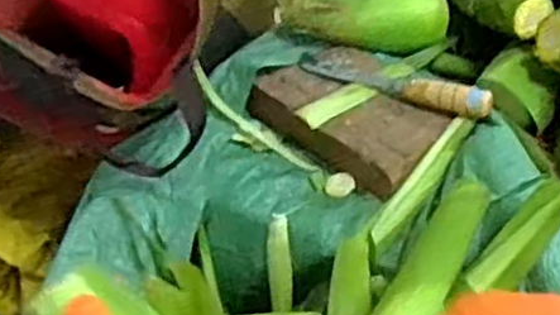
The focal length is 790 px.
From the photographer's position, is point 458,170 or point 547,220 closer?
point 547,220

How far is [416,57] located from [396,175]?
6.22 inches

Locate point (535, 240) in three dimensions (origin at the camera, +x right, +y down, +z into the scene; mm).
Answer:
(206, 67, 617)

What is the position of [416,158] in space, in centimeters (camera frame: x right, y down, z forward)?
(12.7, 0.1, 72.8)

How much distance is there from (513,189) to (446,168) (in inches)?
3.43

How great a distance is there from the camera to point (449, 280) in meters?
0.623

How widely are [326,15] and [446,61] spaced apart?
0.155m

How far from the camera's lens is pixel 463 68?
85.3 cm

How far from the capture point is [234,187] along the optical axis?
2.562ft

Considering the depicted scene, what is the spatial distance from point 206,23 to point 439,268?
0.276 m

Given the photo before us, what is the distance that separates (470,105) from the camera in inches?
28.68

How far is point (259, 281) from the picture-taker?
812 millimetres

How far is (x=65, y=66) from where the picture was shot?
2.172 feet

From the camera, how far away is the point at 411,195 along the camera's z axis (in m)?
0.715

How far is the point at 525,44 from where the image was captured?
774mm

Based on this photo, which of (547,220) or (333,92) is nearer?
(547,220)

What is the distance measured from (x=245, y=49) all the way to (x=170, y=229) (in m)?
0.189

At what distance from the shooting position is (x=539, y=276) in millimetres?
626

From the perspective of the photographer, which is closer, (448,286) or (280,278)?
(448,286)

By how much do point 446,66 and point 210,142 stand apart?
0.267 metres

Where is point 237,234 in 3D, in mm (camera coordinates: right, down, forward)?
(-40, 76, 792)
